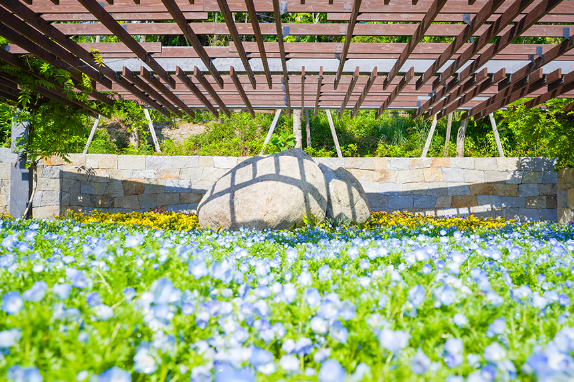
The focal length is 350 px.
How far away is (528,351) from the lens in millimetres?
826

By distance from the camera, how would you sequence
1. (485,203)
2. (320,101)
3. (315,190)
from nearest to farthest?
(315,190)
(320,101)
(485,203)

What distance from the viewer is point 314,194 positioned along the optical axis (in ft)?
17.2

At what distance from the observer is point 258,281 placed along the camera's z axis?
1509mm

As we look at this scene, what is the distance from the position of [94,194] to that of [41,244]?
6334mm

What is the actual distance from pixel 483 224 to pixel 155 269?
616cm

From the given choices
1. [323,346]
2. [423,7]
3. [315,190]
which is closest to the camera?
[323,346]

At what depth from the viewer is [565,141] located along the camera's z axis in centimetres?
673

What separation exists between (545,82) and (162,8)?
15.9ft

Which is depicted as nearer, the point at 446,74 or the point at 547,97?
the point at 446,74

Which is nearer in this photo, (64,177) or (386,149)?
(64,177)

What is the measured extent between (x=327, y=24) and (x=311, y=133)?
7.29 meters

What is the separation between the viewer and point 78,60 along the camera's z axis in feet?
14.1

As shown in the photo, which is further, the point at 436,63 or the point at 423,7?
the point at 436,63

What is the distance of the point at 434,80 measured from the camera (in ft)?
16.3

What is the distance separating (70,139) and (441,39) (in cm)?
1052

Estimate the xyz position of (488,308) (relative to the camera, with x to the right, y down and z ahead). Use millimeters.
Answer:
(599, 350, 1035)

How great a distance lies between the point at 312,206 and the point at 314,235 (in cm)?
159

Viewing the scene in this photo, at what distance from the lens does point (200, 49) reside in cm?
382

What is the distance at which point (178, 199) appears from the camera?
27.1 feet

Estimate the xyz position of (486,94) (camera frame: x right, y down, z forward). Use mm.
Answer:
(3304, -1605, 5769)

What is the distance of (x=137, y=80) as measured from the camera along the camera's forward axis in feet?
16.2

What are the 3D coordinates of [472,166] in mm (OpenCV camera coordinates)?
(4330, -574, 8156)
